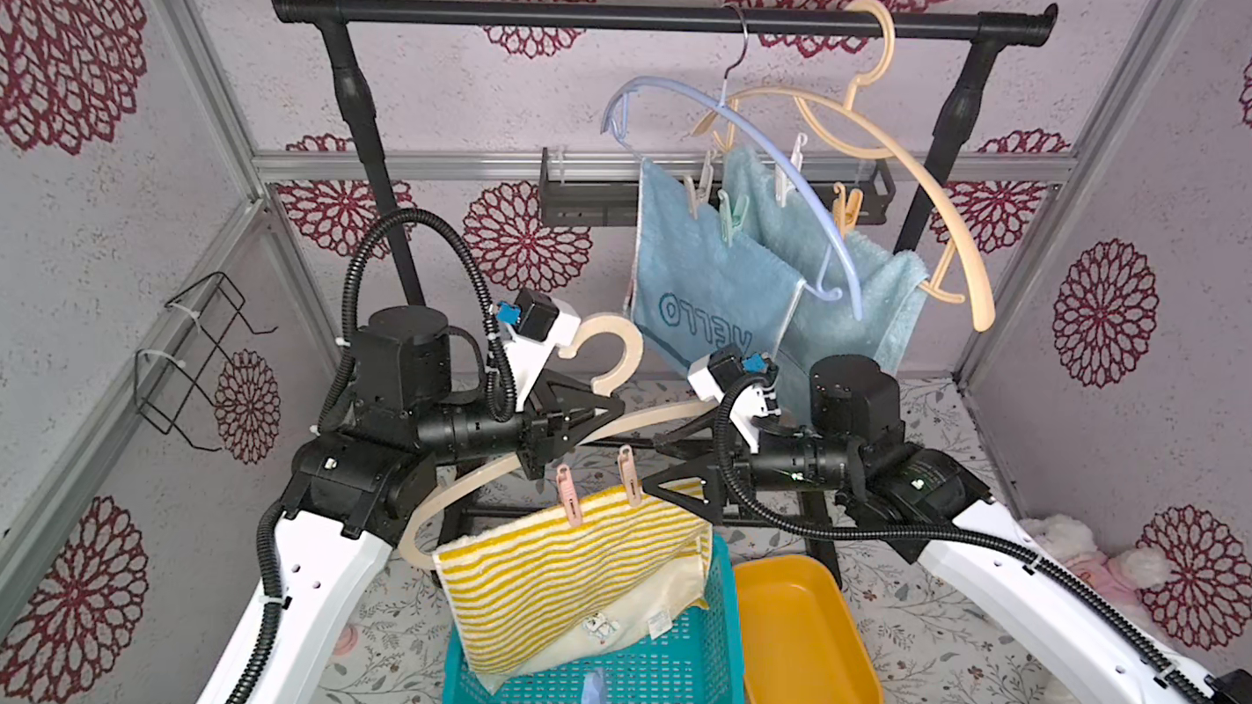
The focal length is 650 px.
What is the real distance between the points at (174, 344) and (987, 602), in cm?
87.2
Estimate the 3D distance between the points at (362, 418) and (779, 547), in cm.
70.3
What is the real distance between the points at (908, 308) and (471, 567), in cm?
49.6
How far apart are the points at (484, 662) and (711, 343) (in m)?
0.47
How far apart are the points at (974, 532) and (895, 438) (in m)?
0.10
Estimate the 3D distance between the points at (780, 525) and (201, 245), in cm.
84.7
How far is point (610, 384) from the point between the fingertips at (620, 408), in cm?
2.8
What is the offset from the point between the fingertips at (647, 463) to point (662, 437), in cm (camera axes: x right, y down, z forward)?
1.5, -2.5, 2.0
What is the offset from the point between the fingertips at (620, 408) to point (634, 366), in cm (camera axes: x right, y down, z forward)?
1.3, -3.6, -2.3
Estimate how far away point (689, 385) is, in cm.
56.7
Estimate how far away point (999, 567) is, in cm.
47.0
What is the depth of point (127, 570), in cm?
73.9
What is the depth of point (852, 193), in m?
0.65
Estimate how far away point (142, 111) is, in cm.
75.4
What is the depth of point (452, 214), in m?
1.02
